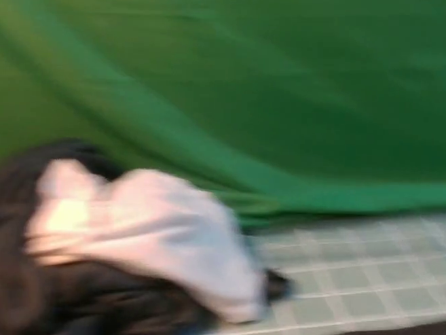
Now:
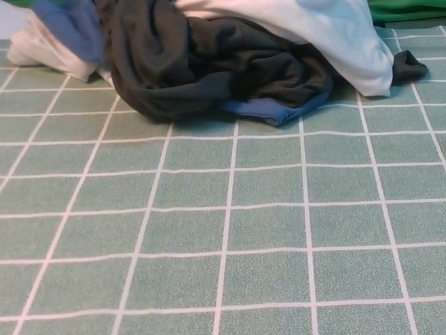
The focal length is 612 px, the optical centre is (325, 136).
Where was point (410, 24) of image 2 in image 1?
[274, 230]
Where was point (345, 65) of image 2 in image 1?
[212, 297]
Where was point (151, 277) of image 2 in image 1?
out of view
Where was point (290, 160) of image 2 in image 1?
out of view
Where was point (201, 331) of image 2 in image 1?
out of view
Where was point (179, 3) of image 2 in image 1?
[38, 249]
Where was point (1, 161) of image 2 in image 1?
out of view
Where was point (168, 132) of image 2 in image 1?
out of view
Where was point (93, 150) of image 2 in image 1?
out of view
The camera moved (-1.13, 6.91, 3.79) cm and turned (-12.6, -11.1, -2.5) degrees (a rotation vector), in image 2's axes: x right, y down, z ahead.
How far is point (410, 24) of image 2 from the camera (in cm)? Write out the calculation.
Match in image 1: (274, 230)
Lens distortion: small
Corrected for the turn = (274, 230) rotated by (12.6, 11.1, 2.5) degrees = (392, 95)
Disparity in y = 95 - 24 = 71 px
Pixels from centre = 95 - 136 = -41 px
Depth = (focal length * move down - pixels from centre * move ahead) / disparity = (612 * 6.91 - (-41) * 3.79) / 71 = (4228.92 - (-155.39)) / 71 = 4384.31 / 71 = 61.8 cm
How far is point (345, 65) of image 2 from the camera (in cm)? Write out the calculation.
Match in image 1: (212, 297)
Lens distortion: small
Corrected for the turn = (212, 297) rotated by (12.6, 11.1, 2.5) degrees = (330, 155)
Disparity in y = 155 - 65 = 90 px
Pixels from centre = 155 - 136 = 19 px
Depth = (focal length * move down - pixels from centre * move ahead) / disparity = (612 * 6.91 - 19 * 3.79) / 90 = (4228.92 - 72.01) / 90 = 4156.91 / 90 = 46.2 cm
